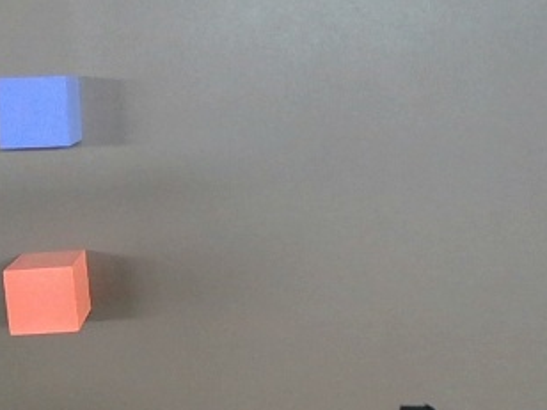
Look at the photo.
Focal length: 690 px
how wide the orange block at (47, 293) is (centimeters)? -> roughly 7.6 centimeters
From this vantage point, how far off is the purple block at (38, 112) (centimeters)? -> Somewhere near 58.2 centimeters.
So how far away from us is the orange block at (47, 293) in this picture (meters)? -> I'd say 0.606 meters.
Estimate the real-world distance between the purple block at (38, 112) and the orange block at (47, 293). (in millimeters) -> Straight line: 160 millimeters.
